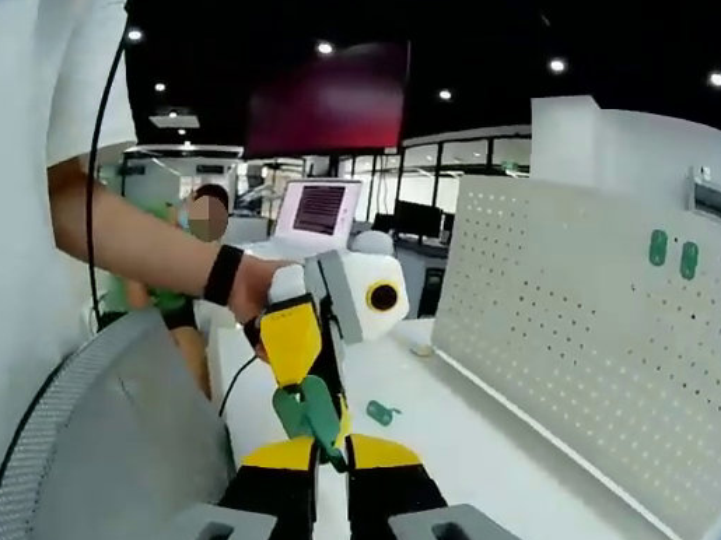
Q: Is the distance from the camera to point (576, 232) smaller than the distance from the camera to point (279, 311)? Return a boolean.
A: False
Q: Is the distance from the camera to point (359, 130) smaller than the distance from the camera to point (282, 374)? Return a boolean.
A: False
Q: Is the distance from the camera to point (553, 112) smaller than the distance from the camera to point (90, 384)? Return a boolean.
A: False
Q: How much is the distance from point (553, 112) to point (424, 344)?
A: My estimate is 285.7 centimetres.
Q: Estimate the real-world distance between point (279, 311) and point (90, 384).
A: The distance is about 15.5 centimetres.
Q: From the viewpoint of this shot, is point (424, 344) under 100 centimetres away? Return a boolean.
A: True
Q: Estimate the true distance between point (359, 130) and point (576, 232).
A: The distance is about 56.0 centimetres.
